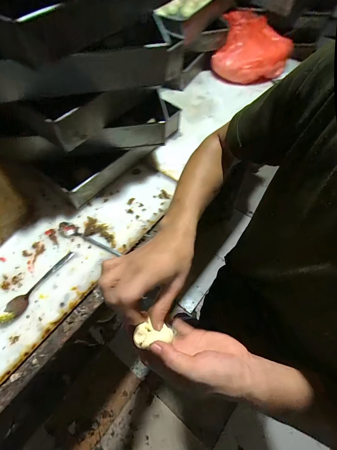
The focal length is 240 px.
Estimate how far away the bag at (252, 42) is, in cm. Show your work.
Edge pixels: (213, 53), (291, 53)
Physical size: about 28.7 cm
Apparent size = 291 - 213 = 78 px
Depth = focal length * physical size / apparent size = 240 * 28.7 / 78 = 88.3 cm
